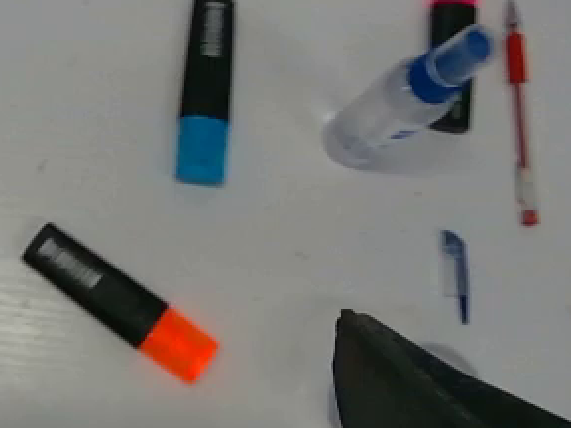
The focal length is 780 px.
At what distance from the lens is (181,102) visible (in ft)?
1.325

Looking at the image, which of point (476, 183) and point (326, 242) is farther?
point (476, 183)

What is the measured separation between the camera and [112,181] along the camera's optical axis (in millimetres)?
392

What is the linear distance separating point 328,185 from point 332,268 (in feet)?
0.148

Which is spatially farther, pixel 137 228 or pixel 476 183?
pixel 476 183

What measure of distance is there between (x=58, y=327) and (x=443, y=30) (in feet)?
0.882

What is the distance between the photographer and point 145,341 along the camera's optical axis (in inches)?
14.48

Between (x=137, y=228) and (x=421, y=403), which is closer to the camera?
(x=421, y=403)

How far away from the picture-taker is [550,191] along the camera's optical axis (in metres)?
0.475

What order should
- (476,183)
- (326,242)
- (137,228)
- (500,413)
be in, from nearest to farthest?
(500,413) → (137,228) → (326,242) → (476,183)

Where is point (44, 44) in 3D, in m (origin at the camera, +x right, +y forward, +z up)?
(-0.126, 0.395, 0.089)

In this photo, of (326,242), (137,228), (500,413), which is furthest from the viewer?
(326,242)

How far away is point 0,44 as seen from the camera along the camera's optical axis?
38.7 centimetres

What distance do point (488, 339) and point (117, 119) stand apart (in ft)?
0.762

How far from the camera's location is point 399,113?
36.7 centimetres

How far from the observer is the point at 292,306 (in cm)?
41.1

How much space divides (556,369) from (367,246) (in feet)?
0.412

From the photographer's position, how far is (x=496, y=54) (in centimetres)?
48.3

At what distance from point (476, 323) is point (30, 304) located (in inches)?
9.41

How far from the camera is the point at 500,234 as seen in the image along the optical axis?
0.459 meters

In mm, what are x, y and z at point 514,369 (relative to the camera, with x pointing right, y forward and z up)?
(122, 445, -85)

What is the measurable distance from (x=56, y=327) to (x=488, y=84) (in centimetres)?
28.3

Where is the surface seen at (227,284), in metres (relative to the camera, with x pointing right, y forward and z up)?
(-0.031, 0.402, -0.036)
